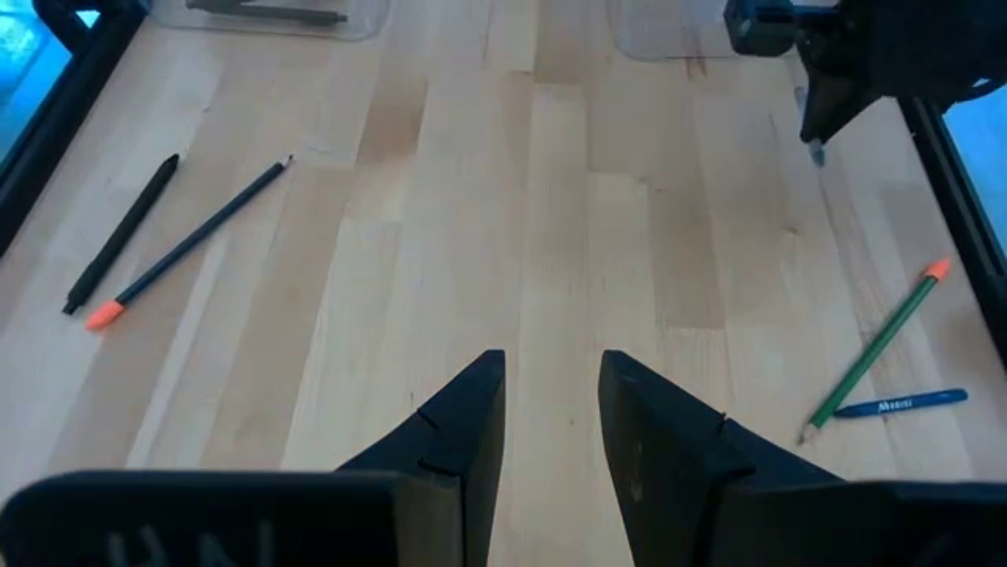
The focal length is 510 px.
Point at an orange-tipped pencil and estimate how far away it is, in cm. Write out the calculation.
Pixel: (99, 320)
Endpoints: (89, 328), (288, 164)
Size in the image = sqrt((288 - 89)^2 + (328 - 164)^2) = 258 px
True size: about 18.0 cm
Distance from the camera = focal length * true size / size in the image = 510 * 18.0 / 258 = 35.6 cm
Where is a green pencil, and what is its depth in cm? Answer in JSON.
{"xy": [938, 268], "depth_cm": 37.0}
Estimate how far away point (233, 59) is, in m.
0.471
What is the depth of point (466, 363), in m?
0.341
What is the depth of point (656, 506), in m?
0.075
